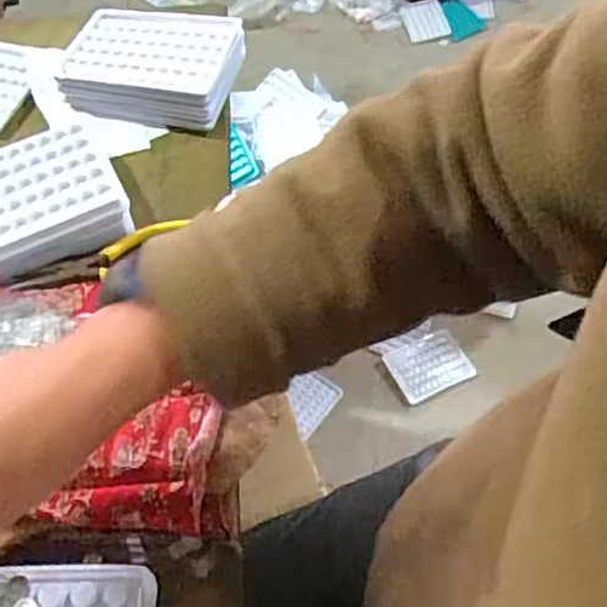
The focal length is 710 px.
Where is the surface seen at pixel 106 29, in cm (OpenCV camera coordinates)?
(-16.1, -22.3, 55.3)

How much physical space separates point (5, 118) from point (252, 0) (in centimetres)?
132.3

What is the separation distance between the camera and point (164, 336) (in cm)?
28.8

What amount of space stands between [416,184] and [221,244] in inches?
3.36

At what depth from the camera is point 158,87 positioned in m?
0.506

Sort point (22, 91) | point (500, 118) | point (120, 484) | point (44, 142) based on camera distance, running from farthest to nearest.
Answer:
point (22, 91)
point (44, 142)
point (120, 484)
point (500, 118)

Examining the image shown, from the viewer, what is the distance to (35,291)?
0.439 metres

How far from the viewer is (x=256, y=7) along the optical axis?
5.633 ft

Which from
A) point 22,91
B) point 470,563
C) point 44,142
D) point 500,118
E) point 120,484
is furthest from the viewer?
point 22,91

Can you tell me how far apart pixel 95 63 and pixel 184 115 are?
0.275ft

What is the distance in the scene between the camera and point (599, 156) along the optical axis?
0.246m

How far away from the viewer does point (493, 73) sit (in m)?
0.281

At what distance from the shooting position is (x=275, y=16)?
173.7 cm

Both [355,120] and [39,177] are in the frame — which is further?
[39,177]

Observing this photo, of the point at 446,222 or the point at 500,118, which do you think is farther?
the point at 446,222

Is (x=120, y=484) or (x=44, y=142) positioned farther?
(x=44, y=142)

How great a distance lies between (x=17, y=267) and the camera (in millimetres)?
442

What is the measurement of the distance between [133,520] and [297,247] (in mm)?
177

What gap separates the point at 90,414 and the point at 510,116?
202 mm

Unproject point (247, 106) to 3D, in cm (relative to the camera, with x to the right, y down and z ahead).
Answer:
(-8.2, -29.2, 103.0)

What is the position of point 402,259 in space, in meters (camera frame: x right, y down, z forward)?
(0.042, -0.019, 0.308)

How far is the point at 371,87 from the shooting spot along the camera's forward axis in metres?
1.682

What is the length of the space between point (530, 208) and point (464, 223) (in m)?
0.038
